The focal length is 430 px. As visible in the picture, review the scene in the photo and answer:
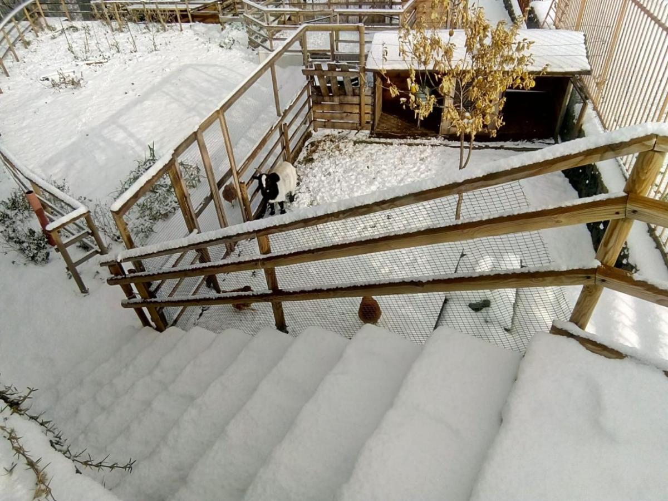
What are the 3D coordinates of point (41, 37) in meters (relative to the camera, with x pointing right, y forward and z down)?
(-10.05, 14.70, -7.34)

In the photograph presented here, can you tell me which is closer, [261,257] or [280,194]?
[261,257]

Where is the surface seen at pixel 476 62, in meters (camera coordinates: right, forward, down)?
(2.10, 6.29, -2.77)

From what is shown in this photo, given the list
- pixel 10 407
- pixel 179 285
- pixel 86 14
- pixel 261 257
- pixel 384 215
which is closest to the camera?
pixel 10 407

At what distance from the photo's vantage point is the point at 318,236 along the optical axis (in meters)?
6.40

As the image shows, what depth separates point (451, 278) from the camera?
2.39 metres

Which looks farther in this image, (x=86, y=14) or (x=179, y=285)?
(x=86, y=14)

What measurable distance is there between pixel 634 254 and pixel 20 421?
5.76 m

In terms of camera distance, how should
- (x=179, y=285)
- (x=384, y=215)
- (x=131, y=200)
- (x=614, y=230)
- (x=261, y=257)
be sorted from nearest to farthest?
(x=614, y=230), (x=261, y=257), (x=131, y=200), (x=179, y=285), (x=384, y=215)

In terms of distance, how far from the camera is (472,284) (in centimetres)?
233

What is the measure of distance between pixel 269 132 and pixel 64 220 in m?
3.62

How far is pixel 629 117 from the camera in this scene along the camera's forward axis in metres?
6.11

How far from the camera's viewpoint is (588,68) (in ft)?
24.7

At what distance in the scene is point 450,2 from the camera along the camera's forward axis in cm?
762

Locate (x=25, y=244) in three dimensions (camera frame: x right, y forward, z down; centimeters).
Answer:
(-482, 668, -10)

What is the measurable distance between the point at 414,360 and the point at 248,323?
2.70m

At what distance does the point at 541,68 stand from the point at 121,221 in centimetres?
747

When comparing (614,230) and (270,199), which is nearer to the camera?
(614,230)

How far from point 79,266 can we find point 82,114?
5.81 meters

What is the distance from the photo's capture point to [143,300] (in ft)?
14.5

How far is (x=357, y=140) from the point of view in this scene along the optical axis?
946cm

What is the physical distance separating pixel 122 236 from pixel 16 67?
12834 mm

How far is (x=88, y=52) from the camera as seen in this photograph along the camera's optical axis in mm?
13359
